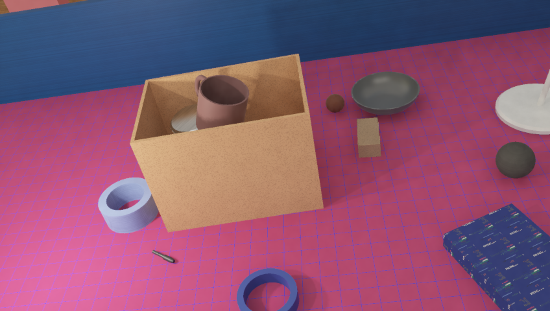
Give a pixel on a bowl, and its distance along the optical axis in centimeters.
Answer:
[385,92], 125.6 centimeters

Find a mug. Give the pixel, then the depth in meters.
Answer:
[221, 94], 1.002 meters

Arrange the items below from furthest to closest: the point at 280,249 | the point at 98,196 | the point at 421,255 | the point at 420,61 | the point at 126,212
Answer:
the point at 420,61 > the point at 98,196 > the point at 126,212 > the point at 280,249 > the point at 421,255

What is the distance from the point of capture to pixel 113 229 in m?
1.05

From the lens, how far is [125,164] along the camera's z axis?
3.981ft

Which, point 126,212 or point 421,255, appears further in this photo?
point 126,212

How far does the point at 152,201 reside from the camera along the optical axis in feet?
3.45

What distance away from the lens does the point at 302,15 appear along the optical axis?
1.35 metres

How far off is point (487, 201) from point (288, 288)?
0.39 metres

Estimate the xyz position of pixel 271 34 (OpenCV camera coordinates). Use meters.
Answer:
(-0.009, -0.310, 1.381)

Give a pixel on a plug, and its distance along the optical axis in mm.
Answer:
(164, 256), 971 mm

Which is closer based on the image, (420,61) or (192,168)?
(192,168)

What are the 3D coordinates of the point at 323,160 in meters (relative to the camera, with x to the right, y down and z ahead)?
(0.100, 0.010, 1.116)

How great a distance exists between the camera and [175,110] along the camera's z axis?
1086 mm

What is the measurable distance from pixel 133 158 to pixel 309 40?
0.54m

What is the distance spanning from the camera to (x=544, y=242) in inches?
32.96

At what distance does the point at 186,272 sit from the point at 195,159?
202 mm

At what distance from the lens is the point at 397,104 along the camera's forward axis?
47.80 inches

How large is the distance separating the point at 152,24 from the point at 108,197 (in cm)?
51.1

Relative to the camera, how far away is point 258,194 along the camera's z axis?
980 mm
